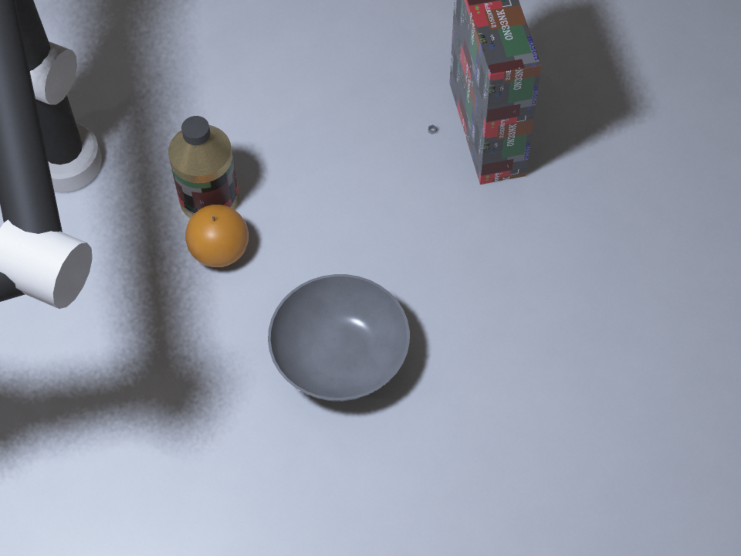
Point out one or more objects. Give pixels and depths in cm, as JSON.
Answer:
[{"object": "box", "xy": [495, 85], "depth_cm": 154.1}, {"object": "bowl", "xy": [339, 337], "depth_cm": 160.3}]

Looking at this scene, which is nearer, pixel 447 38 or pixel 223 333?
pixel 223 333

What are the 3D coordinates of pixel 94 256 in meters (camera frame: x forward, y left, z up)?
(1.663, 0.314, 0.024)

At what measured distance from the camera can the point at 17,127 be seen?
1.276 meters

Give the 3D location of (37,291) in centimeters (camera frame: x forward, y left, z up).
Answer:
(125.7, 28.6, -1.2)

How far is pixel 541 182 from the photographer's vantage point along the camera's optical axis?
1705mm

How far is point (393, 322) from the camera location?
1.587m

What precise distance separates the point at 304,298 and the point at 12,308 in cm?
32.9

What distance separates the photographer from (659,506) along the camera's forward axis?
1.505 m

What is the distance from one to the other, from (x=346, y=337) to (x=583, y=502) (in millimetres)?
312

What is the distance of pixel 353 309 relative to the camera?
1.610m

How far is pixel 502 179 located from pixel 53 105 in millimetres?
516

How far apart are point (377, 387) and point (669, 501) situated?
324 mm

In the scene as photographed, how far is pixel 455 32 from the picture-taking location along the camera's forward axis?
1672 millimetres

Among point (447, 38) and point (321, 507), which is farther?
point (447, 38)

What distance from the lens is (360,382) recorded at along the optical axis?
157.3 centimetres

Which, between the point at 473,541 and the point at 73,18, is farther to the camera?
the point at 73,18

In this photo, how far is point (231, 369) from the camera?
159.0cm
